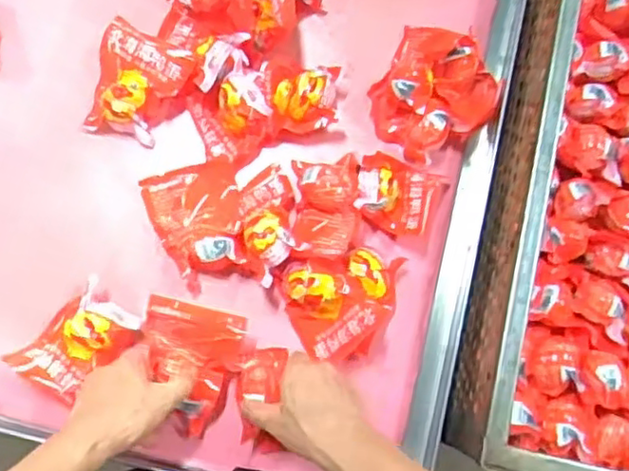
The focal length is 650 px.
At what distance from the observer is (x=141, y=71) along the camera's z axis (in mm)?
676

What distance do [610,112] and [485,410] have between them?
0.350 meters

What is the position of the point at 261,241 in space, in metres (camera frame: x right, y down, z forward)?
(-0.051, 0.006, 0.629)

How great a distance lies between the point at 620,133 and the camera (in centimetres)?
69.8

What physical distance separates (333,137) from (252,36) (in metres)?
0.135

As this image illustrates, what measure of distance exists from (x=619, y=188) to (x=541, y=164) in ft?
0.449

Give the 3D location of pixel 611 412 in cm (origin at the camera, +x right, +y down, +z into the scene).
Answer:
(28.7, 17.2, 63.2)

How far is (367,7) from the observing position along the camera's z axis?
2.410 feet

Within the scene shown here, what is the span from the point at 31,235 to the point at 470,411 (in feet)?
1.599

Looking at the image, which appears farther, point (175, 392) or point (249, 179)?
point (249, 179)

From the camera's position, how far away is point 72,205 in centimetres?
69.9

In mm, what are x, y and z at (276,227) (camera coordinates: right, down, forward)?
(-36, -8, 632)

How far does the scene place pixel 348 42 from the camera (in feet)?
2.398

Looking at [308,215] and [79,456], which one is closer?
[79,456]

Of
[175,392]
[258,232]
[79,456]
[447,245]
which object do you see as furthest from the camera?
[447,245]

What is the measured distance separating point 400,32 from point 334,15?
7.7 centimetres

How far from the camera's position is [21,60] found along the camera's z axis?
2.331 feet

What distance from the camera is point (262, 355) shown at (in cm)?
64.0

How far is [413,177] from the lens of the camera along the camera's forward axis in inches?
26.55

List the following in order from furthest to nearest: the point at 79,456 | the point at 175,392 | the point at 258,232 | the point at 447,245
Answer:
the point at 447,245 → the point at 258,232 → the point at 175,392 → the point at 79,456

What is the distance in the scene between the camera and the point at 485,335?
2.069 feet

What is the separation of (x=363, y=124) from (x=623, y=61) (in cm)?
27.9

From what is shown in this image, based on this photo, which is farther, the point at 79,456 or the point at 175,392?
the point at 175,392
